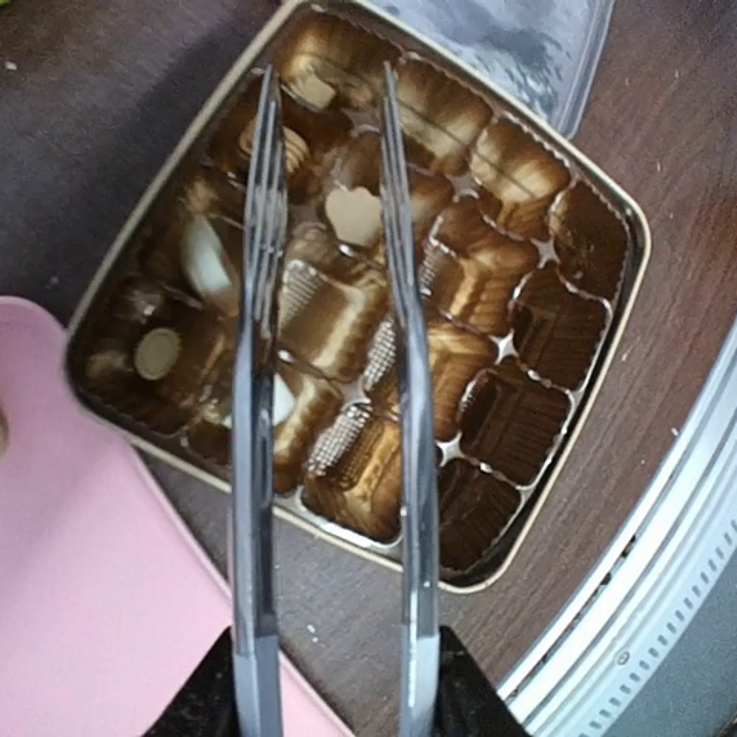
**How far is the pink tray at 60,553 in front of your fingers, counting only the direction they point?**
8.9 centimetres

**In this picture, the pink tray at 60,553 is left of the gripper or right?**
Left

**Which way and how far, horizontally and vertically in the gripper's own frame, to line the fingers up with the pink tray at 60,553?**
12.4 centimetres to the left, 6.7 centimetres down

